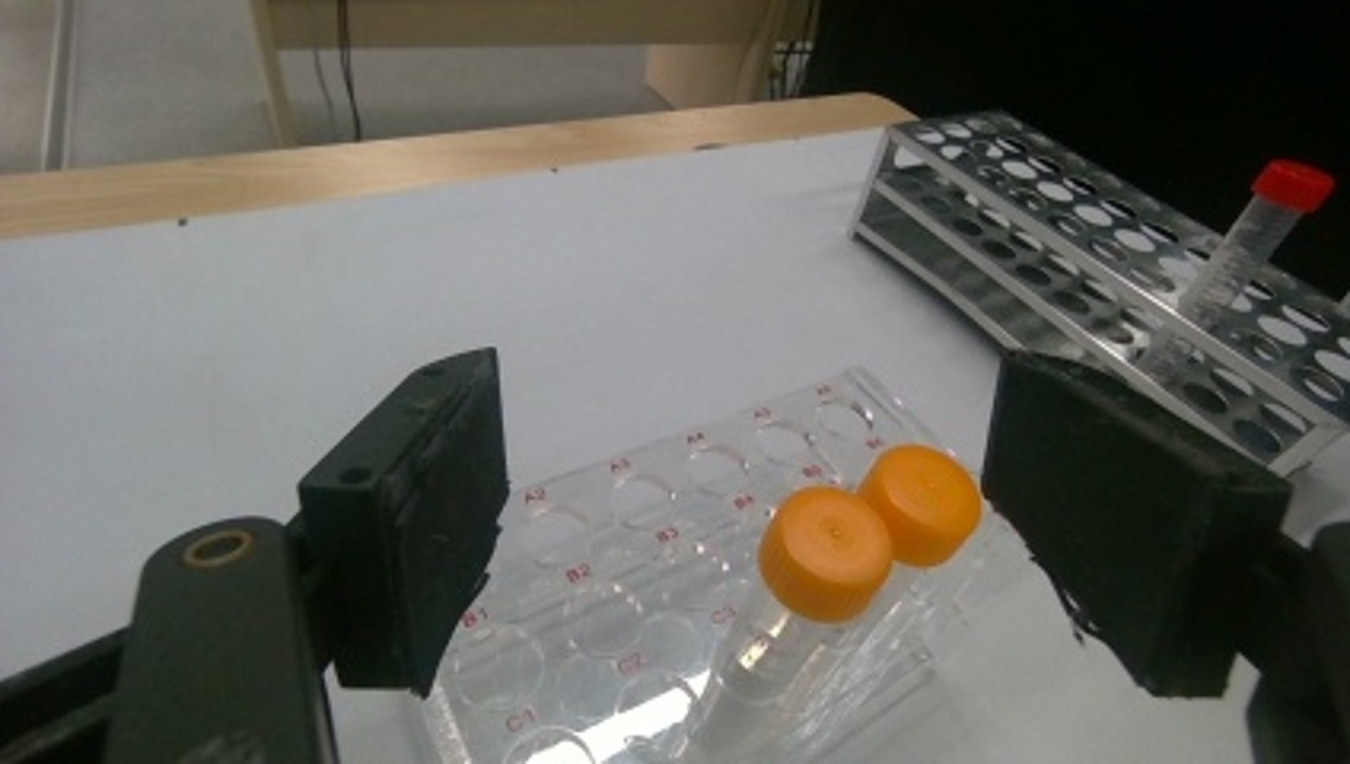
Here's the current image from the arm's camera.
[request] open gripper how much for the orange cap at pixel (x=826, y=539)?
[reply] 2.0 centimetres wide.
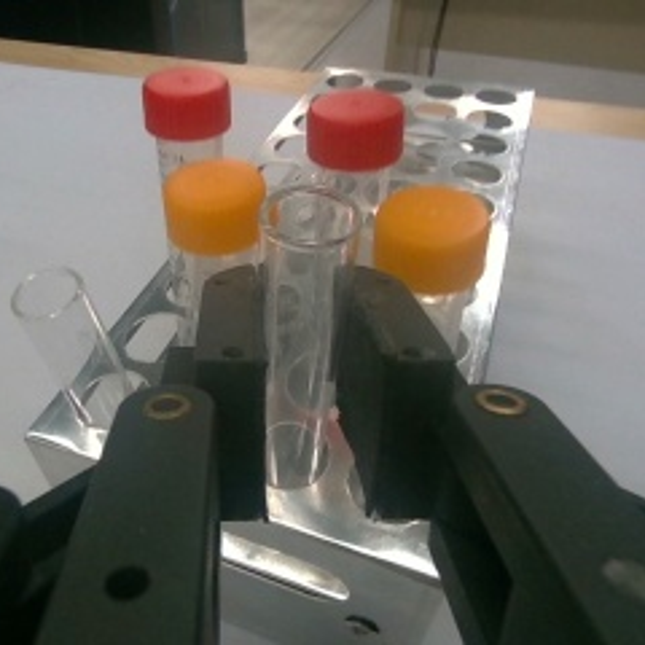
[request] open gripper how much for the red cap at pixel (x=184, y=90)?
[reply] 2.0 centimetres wide.
